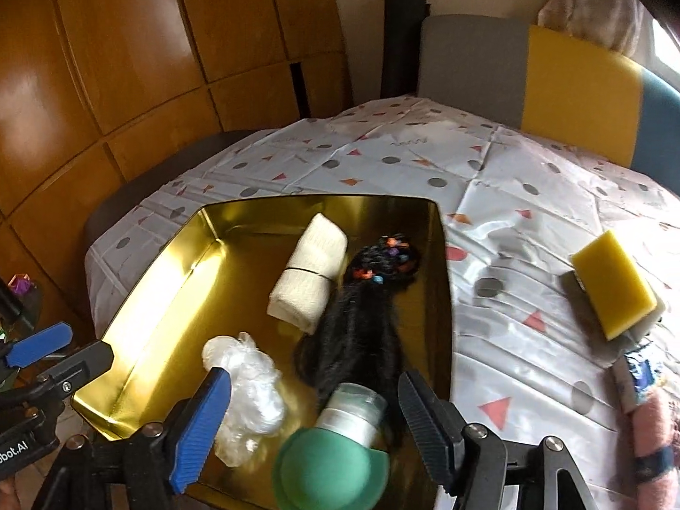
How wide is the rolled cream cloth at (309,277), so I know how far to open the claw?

41 millimeters

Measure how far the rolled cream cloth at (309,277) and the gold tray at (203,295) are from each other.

131 millimeters

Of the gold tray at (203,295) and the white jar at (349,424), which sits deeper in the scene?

The gold tray

